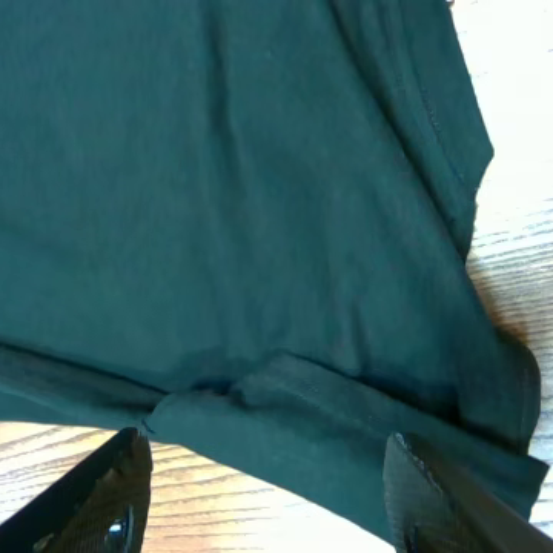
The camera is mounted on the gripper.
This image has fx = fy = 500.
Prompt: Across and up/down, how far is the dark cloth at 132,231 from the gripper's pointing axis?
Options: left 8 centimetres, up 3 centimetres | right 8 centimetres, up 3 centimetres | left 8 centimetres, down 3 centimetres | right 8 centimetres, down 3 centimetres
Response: left 8 centimetres, down 3 centimetres

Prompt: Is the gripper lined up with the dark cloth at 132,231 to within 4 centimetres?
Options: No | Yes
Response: No

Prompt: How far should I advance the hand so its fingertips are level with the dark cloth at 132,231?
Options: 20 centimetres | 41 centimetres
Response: 20 centimetres

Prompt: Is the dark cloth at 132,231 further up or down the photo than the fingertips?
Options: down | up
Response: up

